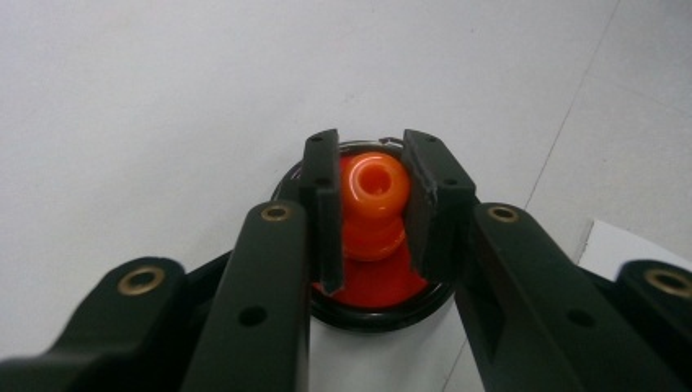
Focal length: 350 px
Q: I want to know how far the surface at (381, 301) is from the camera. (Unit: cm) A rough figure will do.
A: 11
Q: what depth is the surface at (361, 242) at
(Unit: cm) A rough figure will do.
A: 10
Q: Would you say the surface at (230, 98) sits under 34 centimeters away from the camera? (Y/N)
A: Y
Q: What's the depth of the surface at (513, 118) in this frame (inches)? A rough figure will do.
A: 6
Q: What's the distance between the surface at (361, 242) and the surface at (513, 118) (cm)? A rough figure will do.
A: 10
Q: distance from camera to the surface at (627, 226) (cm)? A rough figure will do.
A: 13
